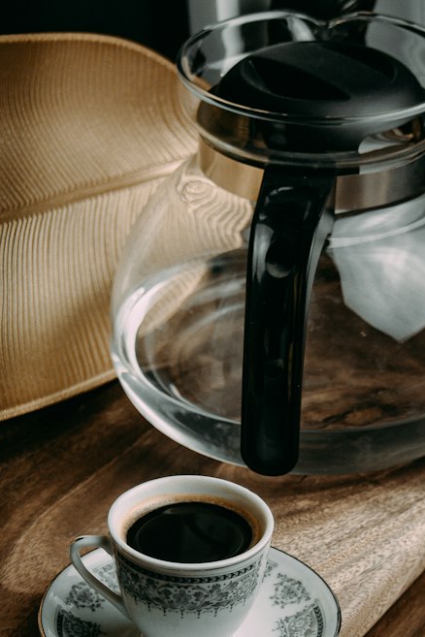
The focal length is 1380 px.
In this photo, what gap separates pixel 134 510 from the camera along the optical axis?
2.13 feet

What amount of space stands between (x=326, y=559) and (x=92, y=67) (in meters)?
0.36

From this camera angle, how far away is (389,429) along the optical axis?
0.79 meters

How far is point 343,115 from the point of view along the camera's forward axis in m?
0.71

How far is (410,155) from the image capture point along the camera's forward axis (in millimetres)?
748

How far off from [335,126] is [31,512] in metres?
0.26

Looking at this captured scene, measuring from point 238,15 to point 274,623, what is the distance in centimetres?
49

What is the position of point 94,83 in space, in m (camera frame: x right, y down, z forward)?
(-0.08, -0.15, 0.91)

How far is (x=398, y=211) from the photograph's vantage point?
2.67 ft

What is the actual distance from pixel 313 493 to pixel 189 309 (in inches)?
6.0

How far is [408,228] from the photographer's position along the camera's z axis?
816mm

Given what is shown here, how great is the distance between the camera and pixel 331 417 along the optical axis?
80 cm

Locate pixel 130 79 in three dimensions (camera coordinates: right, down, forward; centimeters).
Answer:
(-5, -15, 92)

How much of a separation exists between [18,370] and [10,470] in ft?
0.23

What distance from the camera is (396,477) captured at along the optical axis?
31.3 inches

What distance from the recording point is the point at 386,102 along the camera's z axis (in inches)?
28.2

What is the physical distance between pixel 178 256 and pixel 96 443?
128 millimetres

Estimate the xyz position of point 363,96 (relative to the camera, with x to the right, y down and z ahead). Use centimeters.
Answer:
(8, -11, 71)
